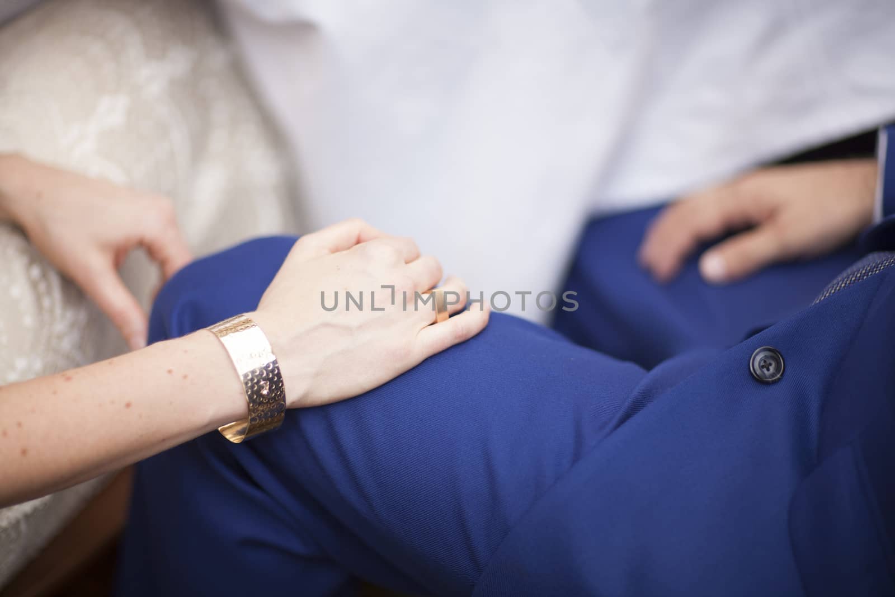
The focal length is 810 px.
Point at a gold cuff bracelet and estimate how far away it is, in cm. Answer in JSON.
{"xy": [253, 377], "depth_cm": 37.0}
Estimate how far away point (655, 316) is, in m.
0.547
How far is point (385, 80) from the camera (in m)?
0.544
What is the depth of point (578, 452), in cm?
36.4
